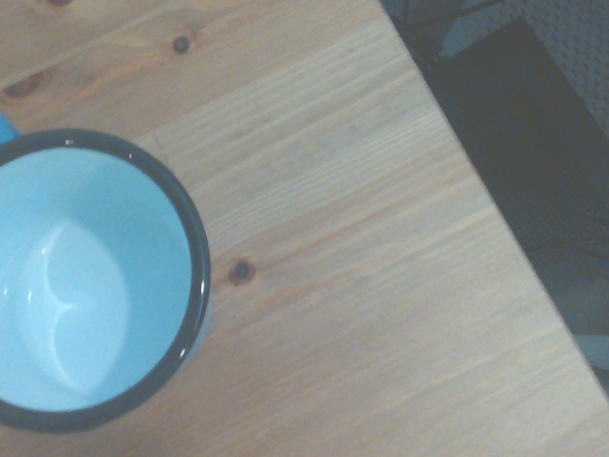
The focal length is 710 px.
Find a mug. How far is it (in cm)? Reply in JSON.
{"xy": [62, 268], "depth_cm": 29.6}
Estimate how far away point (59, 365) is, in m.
0.29
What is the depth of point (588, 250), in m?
0.56
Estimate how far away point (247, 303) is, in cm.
29.5
